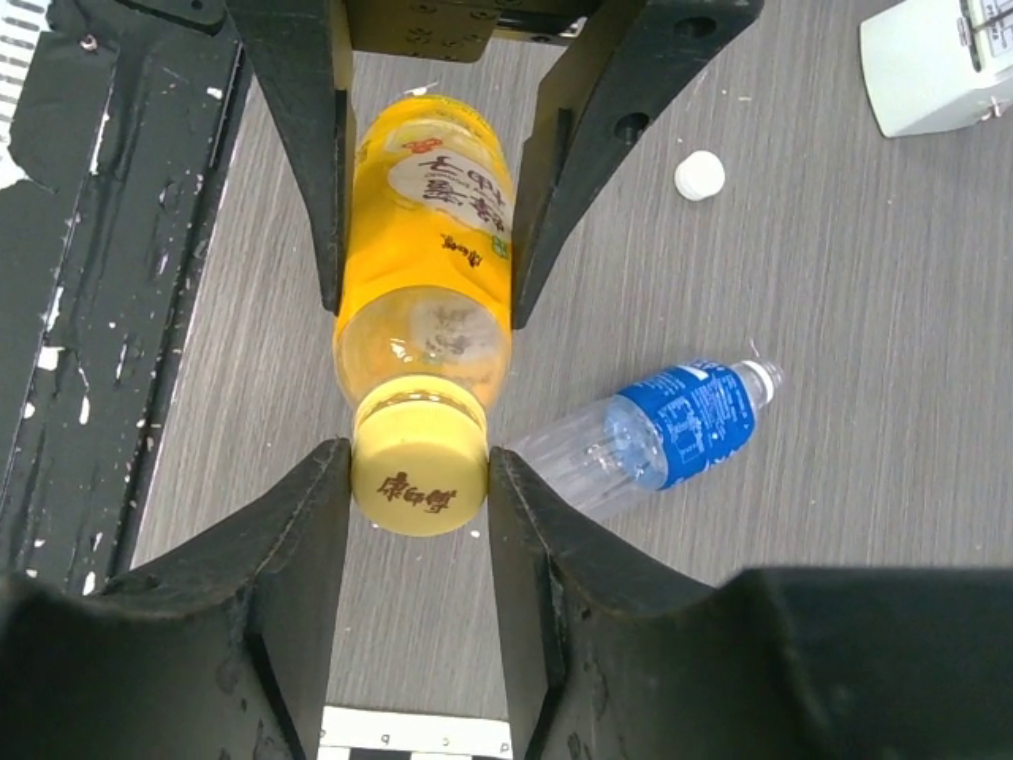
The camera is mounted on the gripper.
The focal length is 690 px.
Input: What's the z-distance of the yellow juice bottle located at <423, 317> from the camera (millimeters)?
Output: 176 millimeters.
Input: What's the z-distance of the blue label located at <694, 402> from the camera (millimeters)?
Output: 399 millimeters.
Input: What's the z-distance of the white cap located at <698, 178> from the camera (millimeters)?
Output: 467 millimeters.
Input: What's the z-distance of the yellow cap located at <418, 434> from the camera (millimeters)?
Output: 141 millimeters.
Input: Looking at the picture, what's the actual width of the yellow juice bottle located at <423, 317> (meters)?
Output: Best guess: 0.046 meters.
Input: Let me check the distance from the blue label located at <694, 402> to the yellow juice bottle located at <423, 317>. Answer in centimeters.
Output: I get 27.4 centimeters.
